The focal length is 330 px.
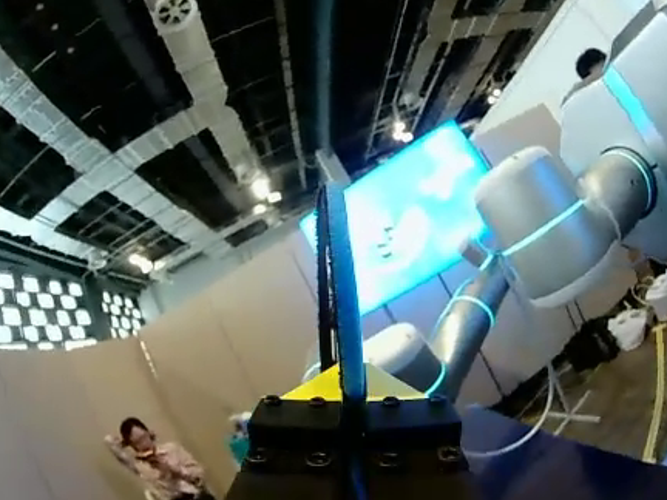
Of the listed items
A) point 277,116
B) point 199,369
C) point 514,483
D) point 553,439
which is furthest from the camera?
point 277,116

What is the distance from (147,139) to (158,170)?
3.954 ft

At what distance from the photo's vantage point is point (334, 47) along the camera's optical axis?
4.307m

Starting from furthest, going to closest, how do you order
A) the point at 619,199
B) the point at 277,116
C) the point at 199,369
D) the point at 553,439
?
1. the point at 277,116
2. the point at 199,369
3. the point at 553,439
4. the point at 619,199

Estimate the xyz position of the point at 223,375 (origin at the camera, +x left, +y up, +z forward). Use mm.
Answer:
(842, -946, 2242)

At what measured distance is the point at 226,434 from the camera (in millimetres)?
2156

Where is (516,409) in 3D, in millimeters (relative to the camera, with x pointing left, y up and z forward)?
(-1266, -1152, 1849)

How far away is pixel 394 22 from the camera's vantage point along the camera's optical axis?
4160 millimetres

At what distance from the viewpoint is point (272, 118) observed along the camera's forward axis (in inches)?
213.36

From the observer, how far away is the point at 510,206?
31.3 centimetres

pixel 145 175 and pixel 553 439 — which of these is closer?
pixel 553 439

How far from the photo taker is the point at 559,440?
488mm

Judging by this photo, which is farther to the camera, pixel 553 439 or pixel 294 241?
pixel 294 241

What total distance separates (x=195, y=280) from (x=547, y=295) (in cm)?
832.6

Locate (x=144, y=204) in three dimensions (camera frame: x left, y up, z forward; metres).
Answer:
(3.449, 0.789, 5.186)

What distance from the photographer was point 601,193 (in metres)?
0.309

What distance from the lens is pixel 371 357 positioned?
1.576 feet

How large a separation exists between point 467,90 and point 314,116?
3.566 meters

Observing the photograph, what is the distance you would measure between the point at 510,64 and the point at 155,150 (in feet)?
23.541

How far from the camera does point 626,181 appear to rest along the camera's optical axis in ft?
1.020

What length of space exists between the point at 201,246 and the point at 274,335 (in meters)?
5.886

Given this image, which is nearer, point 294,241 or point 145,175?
point 294,241

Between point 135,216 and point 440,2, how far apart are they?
6.821m
